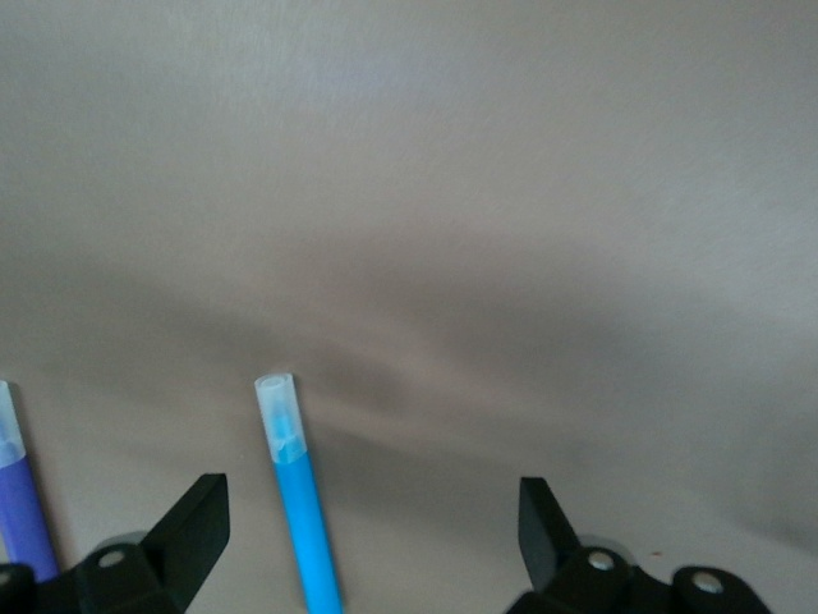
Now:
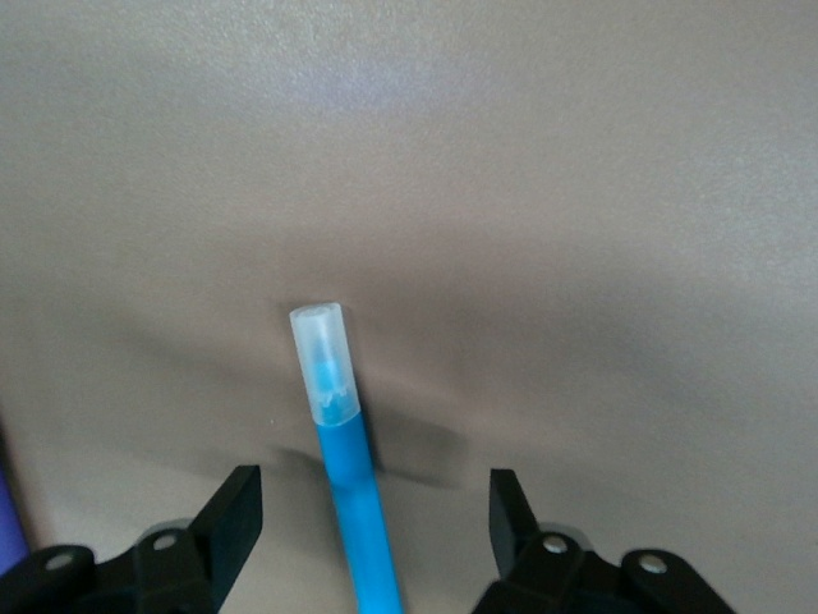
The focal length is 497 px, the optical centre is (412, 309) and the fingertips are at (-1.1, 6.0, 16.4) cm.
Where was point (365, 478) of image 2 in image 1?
[311, 499]
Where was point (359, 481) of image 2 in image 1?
[306, 502]
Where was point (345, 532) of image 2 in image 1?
[297, 545]
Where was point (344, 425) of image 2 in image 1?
[294, 462]
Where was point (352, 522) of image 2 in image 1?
[301, 536]
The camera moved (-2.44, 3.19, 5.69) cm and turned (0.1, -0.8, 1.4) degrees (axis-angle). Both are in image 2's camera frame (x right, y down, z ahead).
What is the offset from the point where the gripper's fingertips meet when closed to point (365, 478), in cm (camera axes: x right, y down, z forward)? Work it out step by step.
Same point in image 1: (311, 499)
Lens distortion: small
Without the rotation = (311, 499) rotated by (-0.1, 0.8, -1.4) degrees = (323, 502)
Shift in x = 323 − 365 = -42 px
Pixels from centre = 323 − 412 = -89 px
Depth = (focal length × move right − pixels from centre × move ahead) ÷ shift = (497 × (-2.44) − (-89) × 5.69) ÷ (-42) = (-1212.68 − (-506.41)) ÷ (-42) = -706.27 ÷ (-42) = 16.8 cm
Right of the camera = (x − centre x) × depth ÷ focal length = (365 − 412) × 16.8 ÷ 497 = -1.6 cm
Down from the camera = (y − centre y) × depth ÷ focal length = (478 − 309) × 16.8 ÷ 497 = 5.7 cm
Offset = (right, down, depth) − fingertips = (-1.6, 5.7, 16.8) − (-1.1, 6.0, 16.4) = (-0.5, -0.3, 0.4) cm
Between the fingers? yes
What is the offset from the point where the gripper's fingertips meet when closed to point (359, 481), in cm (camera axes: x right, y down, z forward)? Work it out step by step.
Same point in image 1: (306, 502)
Lens distortion: small
Without the rotation = (306, 502) rotated by (-0.1, 0.8, -1.4) degrees = (318, 505)
Shift in x = 318 − 359 = -41 px
Pixels from centre = 318 − 412 = -94 px
Depth = (focal length × move right − pixels from centre × move ahead) ÷ shift = (497 × (-2.44) − (-94) × 5.69) ÷ (-41) = (-1212.68 − (-534.86)) ÷ (-41) = -677.82 ÷ (-41) = 16.5 cm
Right of the camera = (x − centre x) × depth ÷ focal length = (359 − 412) × 16.5 ÷ 497 = -1.8 cm
Down from the camera = (y − centre y) × depth ÷ focal length = (481 − 309) × 16.5 ÷ 497 = 5.7 cm
Offset = (right, down, depth) − fingertips = (-1.8, 5.7, 16.5) − (-1.1, 6.0, 16.4) = (-0.7, -0.3, 0.1) cm
Between the fingers? yes
